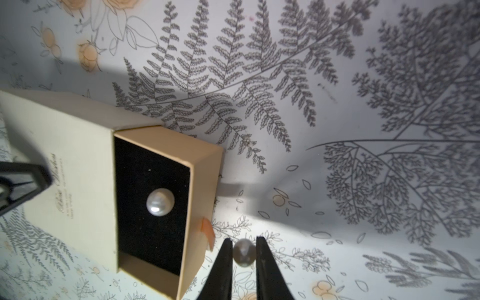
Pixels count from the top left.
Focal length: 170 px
- does the tool need to go right to center on the drawer-style jewelry box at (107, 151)
Answer yes or no.
- No
- teleop check: sideways distance from claw to the tiny shiny bead at (160, 199) in cm? Tell me briefly.
- Around 4.3 cm left.
- Q: Based on the wrist camera image, which vertical direction must the end effector shift to point directly at the drawer-style jewelry box? Tell me briefly.
- Up, as the camera sees it.
- Teleop check: in the wrist view, should I jog up or down to line up with the tiny shiny bead at (160, 199), and how far in cm? Tell me briefly.
- Looks like 2.8 cm up.
